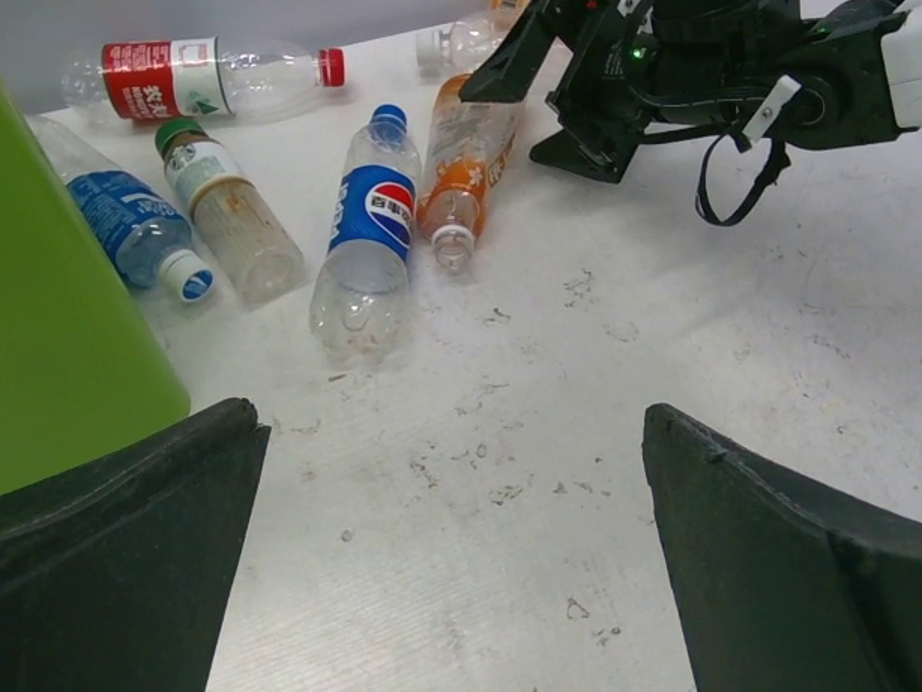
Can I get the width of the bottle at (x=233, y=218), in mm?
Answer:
51
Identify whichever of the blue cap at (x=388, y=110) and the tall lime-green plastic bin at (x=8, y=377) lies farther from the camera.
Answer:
blue cap
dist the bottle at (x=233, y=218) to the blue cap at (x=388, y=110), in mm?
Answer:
168
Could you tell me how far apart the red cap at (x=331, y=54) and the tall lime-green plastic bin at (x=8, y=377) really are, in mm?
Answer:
390
